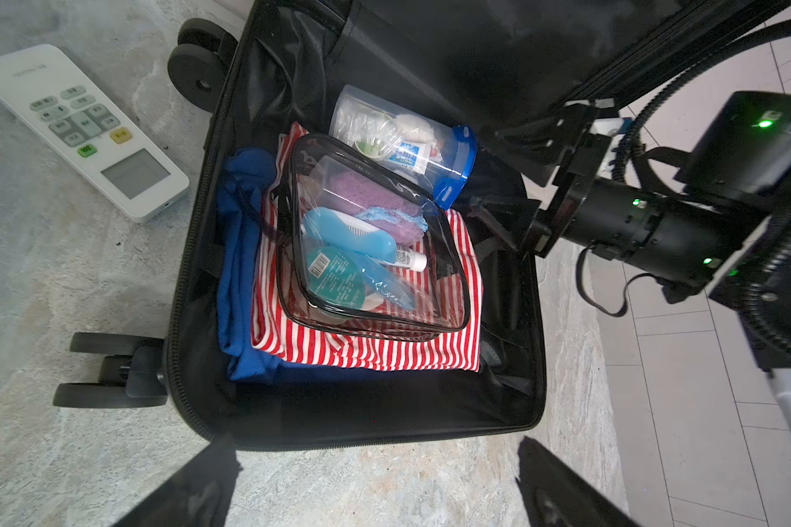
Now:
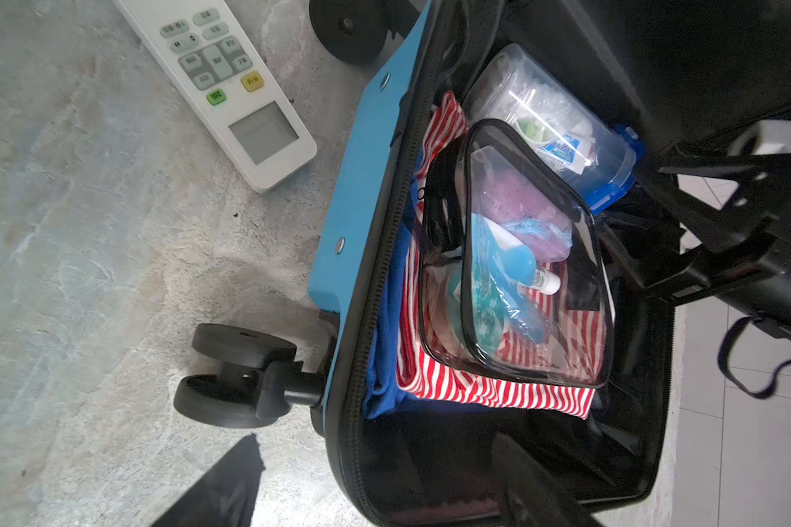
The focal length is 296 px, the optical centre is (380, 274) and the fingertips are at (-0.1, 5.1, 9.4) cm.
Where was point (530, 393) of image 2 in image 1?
[414, 352]
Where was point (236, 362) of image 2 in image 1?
[109, 354]
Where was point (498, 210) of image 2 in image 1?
[344, 203]
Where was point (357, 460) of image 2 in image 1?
[181, 387]
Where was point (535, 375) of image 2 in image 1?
[410, 333]
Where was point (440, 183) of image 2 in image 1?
[280, 187]
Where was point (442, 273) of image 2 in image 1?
[290, 251]
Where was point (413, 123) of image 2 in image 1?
[219, 136]
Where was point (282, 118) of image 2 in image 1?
[153, 160]
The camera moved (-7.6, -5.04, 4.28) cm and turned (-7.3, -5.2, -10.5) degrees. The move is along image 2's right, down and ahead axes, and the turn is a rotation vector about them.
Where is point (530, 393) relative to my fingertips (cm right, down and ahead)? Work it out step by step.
Same point in image 1: (414, 352)
Lens distortion: small
With the camera's turn undone = (414, 352) rotated by (7.3, 5.2, 10.5) degrees = (429, 321)
Shift in x = 429 - 530 = -101 px
Pixels from centre = 429 - 380 = 49 px
Depth = (focal length * move right - pixels from centre * move ahead) / shift = (296 * (-7.6) - 49 * 4.28) / (-101) = (-2249.6 - 209.72) / (-101) = -2459.32 / (-101) = 24.3 cm
Right of the camera: about 12.3 cm
Down from the camera: about 9.1 cm
Offset = (right, down, depth) - fingertips = (12.3, 9.1, 24.3) - (-0.1, 5.1, 9.4) = (12.4, 4.0, 14.9) cm
Is that point where the fingertips would close? no
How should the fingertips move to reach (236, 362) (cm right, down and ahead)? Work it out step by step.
Same point in image 1: (109, 354)
Lens distortion: small
With the camera's turn undone = (109, 354) rotated by (7.3, 5.2, 10.5) degrees = (152, 267)
Shift in y = 267 - 362 = -95 px
Pixels from centre = 267 - 274 = -7 px
Depth = (focal length * move down - pixels from centre * move ahead) / shift = (296 * (-5.04) - (-7) * 4.28) / (-95) = (-1491.84 - (-29.96)) / (-95) = -1461.88 / (-95) = 15.4 cm
Right of the camera: about -7.5 cm
Down from the camera: about 4.2 cm
Offset = (right, down, depth) - fingertips = (-7.5, 4.2, 15.4) - (-0.1, 5.1, 9.4) = (-7.4, -0.9, 6.0) cm
Is that point where the fingertips would close? no
